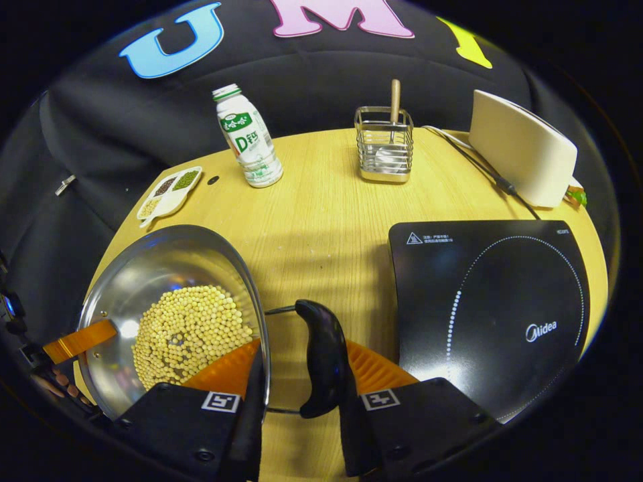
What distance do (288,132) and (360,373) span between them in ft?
2.125

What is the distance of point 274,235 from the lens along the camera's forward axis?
0.276 m

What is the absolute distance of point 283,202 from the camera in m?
0.313

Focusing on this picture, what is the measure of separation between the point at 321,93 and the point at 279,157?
288 millimetres

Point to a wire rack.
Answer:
(383,154)

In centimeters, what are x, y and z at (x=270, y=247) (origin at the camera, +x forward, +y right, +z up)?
(26.5, -6.4, -0.9)

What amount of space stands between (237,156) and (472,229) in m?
0.330

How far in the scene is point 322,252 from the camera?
247 millimetres

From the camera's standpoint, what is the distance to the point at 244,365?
3.64 inches

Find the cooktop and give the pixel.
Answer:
(490, 308)

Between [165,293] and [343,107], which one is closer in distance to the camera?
[165,293]

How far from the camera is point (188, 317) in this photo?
19.1 cm

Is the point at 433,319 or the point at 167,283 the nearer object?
the point at 433,319

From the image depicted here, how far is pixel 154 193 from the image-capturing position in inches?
15.55

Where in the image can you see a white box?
[520,157]

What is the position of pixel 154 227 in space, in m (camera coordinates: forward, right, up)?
(0.341, -0.340, 0.036)

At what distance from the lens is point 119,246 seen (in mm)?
334

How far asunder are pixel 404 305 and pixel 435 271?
42 mm

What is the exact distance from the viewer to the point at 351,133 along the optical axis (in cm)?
41.9

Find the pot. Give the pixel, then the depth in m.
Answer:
[172,314], 0.193 m

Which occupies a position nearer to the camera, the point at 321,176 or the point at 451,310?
the point at 451,310

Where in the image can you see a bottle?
(247, 136)
